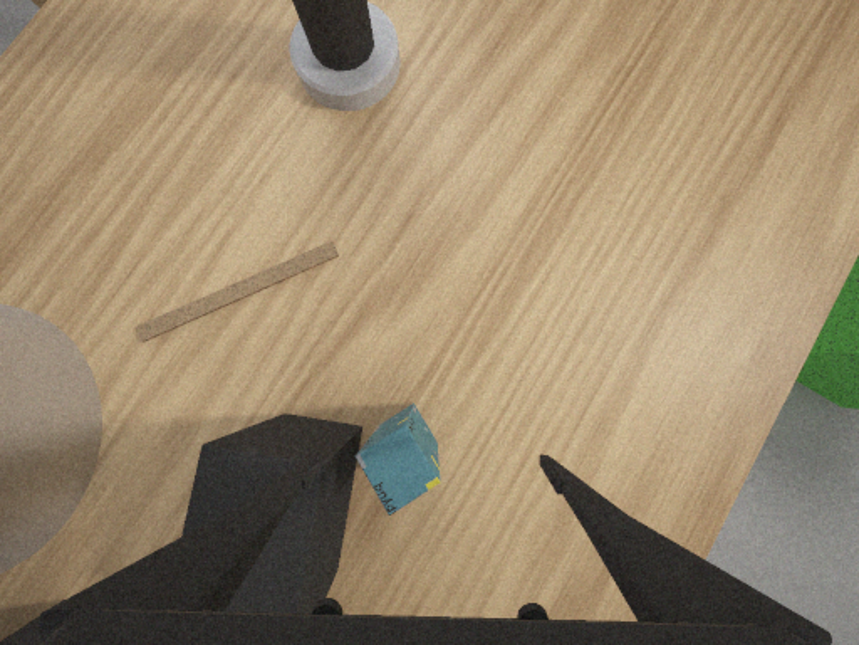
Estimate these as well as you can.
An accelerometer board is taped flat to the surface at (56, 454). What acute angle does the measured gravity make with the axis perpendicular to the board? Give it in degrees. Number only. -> 89
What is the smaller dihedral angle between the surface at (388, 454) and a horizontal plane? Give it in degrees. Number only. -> 0
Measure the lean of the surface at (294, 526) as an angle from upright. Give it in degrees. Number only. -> 90
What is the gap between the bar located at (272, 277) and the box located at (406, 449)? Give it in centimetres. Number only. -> 13.3
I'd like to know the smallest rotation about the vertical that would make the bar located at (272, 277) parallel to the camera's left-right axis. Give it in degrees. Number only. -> 25
